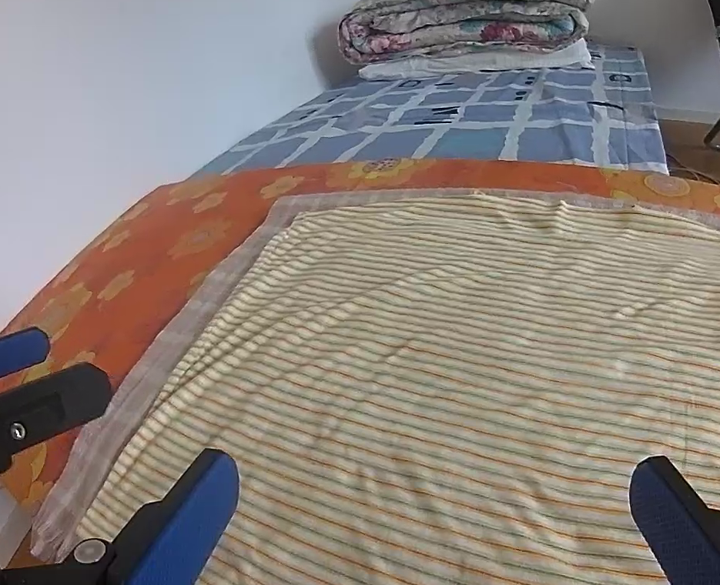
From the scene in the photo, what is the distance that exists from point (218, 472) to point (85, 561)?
0.042m

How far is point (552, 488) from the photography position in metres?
0.238

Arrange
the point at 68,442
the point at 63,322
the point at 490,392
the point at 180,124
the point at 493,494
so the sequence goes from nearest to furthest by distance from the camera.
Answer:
the point at 493,494 < the point at 490,392 < the point at 68,442 < the point at 63,322 < the point at 180,124

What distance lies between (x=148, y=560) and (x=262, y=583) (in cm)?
20.8

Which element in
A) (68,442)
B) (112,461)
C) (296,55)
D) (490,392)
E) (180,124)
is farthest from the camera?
(296,55)

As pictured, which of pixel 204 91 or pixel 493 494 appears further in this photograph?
pixel 204 91

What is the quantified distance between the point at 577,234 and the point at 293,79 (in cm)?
116.9

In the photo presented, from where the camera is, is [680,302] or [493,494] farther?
[680,302]

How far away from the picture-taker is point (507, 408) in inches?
11.49

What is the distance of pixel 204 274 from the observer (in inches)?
22.35

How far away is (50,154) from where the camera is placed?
2.506 feet

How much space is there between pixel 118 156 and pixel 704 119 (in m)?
1.885

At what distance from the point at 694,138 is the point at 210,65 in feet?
5.004

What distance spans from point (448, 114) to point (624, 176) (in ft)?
1.554

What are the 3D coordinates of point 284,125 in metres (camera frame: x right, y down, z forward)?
(-0.206, -0.434, 1.180)

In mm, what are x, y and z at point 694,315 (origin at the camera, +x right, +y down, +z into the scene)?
(259, 15, 303)

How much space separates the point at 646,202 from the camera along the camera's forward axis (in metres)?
0.470

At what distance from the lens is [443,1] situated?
1131mm

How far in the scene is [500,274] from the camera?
399 mm

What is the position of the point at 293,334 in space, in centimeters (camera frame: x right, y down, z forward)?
(-5.7, 3.5, 40.0)

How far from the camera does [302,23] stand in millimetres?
1322

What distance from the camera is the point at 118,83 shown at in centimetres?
86.6

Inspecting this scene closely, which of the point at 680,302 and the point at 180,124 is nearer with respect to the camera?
the point at 680,302
